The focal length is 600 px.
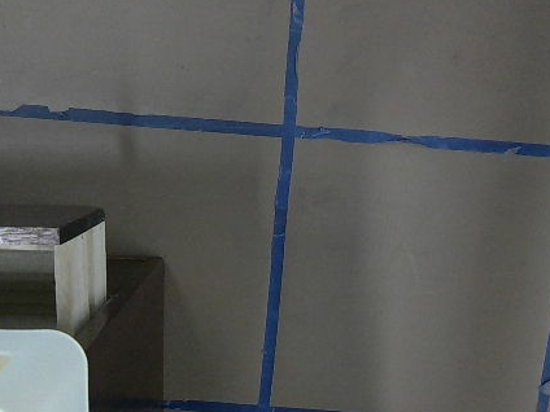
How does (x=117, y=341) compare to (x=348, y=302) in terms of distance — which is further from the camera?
(x=348, y=302)

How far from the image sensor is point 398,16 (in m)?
0.462

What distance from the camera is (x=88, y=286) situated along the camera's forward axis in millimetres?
367

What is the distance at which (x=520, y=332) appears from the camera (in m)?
0.500

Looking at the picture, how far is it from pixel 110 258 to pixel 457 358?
0.301 m

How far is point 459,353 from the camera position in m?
0.503

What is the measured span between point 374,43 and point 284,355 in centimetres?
26.4

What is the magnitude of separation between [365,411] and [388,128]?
24.1cm

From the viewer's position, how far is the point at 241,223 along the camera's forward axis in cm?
48.7

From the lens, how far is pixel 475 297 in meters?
0.496

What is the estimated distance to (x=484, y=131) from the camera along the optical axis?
47.5 centimetres

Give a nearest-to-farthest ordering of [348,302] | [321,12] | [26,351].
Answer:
[26,351] < [321,12] < [348,302]

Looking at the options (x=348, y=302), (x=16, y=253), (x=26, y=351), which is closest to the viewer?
(x=26, y=351)

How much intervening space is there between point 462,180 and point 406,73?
0.097m

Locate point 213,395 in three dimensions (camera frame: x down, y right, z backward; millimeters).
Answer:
(163, -53, -509)

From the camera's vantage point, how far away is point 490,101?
471mm

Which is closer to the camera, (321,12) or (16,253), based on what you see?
(16,253)

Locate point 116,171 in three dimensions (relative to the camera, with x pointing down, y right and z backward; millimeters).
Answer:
(-27, -127, -481)

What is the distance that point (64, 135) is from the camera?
18.77 inches

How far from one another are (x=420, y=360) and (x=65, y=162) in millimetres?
336

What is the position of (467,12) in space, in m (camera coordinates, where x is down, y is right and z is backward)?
(-0.148, 0.147, -0.461)

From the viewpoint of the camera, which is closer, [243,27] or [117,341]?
[117,341]
